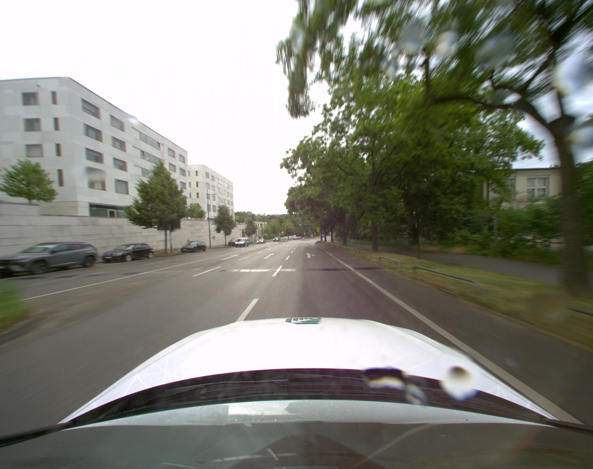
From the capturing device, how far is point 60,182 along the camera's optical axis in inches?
1027

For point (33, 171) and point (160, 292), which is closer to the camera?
point (160, 292)

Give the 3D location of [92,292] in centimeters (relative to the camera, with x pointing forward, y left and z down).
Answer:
(681, 637, 178)

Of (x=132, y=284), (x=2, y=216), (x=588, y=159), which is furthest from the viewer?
(x=2, y=216)

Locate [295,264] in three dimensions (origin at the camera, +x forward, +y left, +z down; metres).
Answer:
(12.41, 0.30, 1.74)

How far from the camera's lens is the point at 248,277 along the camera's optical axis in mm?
8682

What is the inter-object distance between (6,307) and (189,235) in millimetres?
40727

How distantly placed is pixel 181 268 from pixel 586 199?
677 inches

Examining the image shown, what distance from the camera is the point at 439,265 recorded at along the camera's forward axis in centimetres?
990

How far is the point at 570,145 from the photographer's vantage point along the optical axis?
4104mm

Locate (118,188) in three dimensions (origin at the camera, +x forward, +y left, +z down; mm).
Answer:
(32096, 26414, -6372)

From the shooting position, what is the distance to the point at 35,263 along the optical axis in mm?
11615

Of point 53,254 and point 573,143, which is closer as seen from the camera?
point 573,143

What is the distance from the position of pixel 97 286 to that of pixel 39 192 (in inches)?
1192

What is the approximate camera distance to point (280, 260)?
1494 centimetres

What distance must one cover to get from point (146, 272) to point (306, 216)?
3571cm

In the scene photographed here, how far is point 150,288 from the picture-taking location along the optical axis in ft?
23.3

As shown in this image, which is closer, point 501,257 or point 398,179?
point 501,257

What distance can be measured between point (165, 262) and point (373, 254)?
1552 centimetres

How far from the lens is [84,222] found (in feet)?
71.5

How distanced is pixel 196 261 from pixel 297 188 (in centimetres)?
1480

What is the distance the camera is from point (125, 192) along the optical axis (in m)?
33.3

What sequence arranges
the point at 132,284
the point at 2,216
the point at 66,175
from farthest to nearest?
the point at 66,175
the point at 2,216
the point at 132,284
